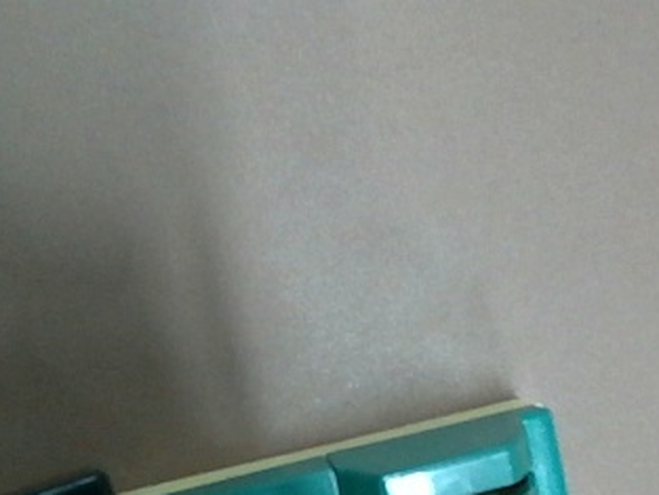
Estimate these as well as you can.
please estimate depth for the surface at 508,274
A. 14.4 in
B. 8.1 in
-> B.
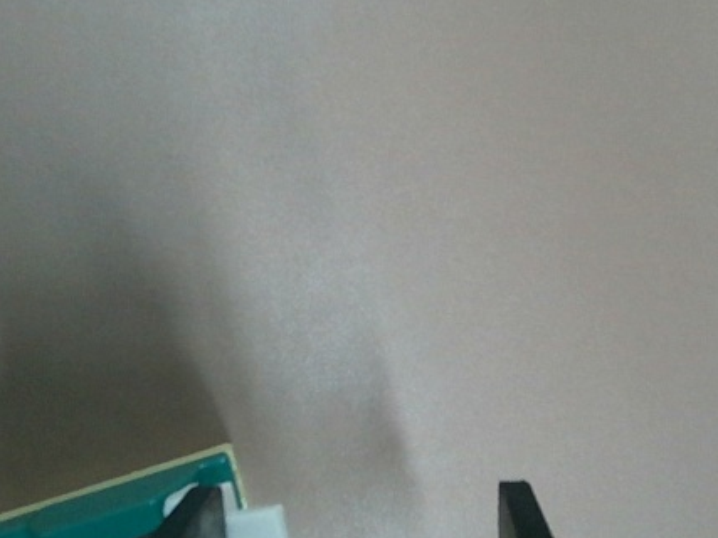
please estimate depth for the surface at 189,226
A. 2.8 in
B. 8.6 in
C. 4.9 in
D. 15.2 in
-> B.
